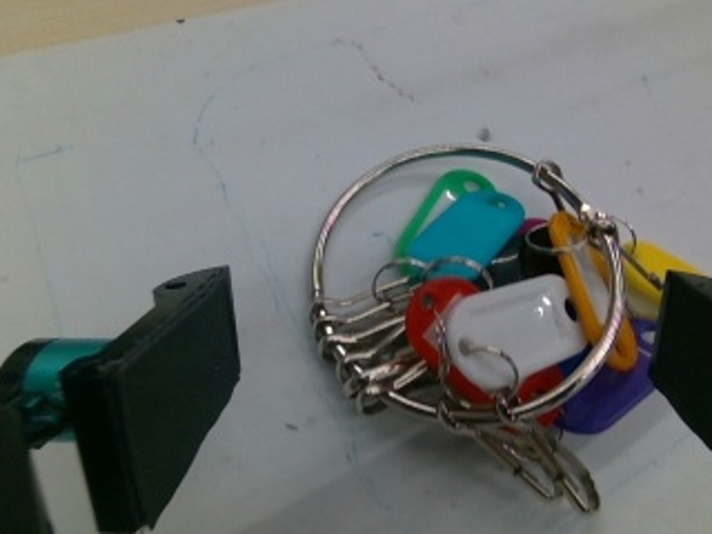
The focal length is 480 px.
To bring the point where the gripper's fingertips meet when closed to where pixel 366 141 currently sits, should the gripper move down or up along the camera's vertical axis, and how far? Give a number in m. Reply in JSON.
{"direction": "up", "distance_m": 0.049}

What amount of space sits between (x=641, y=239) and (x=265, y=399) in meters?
0.128

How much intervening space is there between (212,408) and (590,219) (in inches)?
4.13

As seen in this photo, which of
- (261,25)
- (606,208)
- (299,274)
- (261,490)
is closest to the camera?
(261,490)

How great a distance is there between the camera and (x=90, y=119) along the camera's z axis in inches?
6.24

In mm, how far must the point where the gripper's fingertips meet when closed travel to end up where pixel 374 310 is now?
19

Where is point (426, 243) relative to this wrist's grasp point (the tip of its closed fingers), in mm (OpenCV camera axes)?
(0, -13, 19)

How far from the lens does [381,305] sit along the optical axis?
124 mm

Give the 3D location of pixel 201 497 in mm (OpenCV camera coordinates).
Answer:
(-34, 51, 109)

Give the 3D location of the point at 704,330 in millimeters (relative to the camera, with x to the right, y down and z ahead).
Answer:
(55, 10, 72)

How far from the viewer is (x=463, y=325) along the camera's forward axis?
0.345 ft

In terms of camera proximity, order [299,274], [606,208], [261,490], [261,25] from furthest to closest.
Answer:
[261,25] → [606,208] → [299,274] → [261,490]

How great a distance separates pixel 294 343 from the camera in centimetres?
12.8

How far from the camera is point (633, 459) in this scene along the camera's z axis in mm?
118

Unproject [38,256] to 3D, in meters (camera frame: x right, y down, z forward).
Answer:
(-0.084, -0.003, 0.135)

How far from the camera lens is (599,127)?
175 millimetres

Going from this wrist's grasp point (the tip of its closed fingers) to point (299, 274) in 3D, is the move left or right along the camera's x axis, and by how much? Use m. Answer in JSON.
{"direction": "left", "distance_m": 0.035}

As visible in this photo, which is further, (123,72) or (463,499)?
(123,72)

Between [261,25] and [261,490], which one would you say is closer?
[261,490]

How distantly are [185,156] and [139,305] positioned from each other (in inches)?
2.00

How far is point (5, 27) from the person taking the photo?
177 mm

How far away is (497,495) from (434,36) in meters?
0.168

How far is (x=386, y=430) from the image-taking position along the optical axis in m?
0.118

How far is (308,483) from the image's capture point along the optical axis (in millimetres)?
112

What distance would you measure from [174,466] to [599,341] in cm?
9.4

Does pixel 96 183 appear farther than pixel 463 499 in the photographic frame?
Yes

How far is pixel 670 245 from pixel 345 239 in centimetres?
10.8
